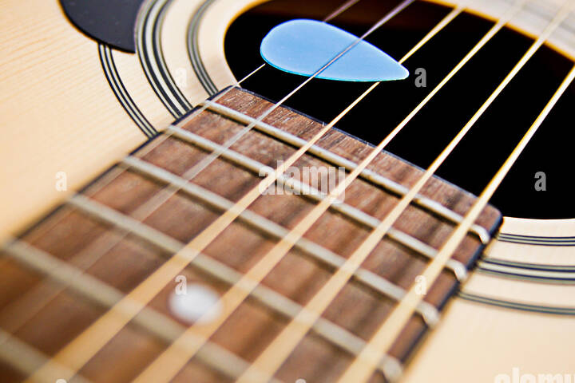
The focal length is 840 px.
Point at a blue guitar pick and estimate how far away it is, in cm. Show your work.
Position in the image: (323, 48)
Edges: (263, 38), (409, 72)
Apparent size = sqrt((409 - 263)^2 + (72 - 38)^2) = 150 px
Real size: about 2.8 cm
Distance = focal length * real size / apparent size = 840 * 2.8 / 150 = 15.7 cm
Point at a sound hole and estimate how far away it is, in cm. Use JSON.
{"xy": [546, 168], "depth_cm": 17.5}
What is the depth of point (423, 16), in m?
0.193
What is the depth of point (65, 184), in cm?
11.8
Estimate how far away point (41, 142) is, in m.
0.124
